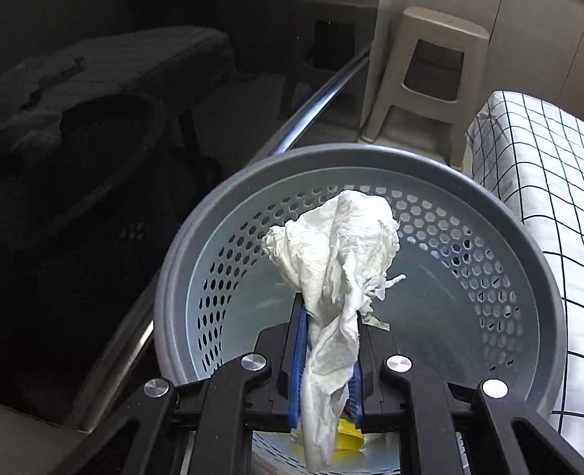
Looking at the grey perforated bin at x=489, y=215 and the crumpled white tissue at x=335, y=250, what sits nearer the lens is the crumpled white tissue.
Of the two, the surface at x=389, y=16 and the surface at x=283, y=404, the farther is the surface at x=389, y=16.
Looking at the surface at x=290, y=143 and the surface at x=419, y=75, the camera sits closer to the surface at x=290, y=143.
Of the surface at x=206, y=290 and the surface at x=442, y=38, the more distant from the viewpoint is the surface at x=442, y=38.
From the viewpoint of this photo, the surface at x=547, y=65 is 75.2cm away.
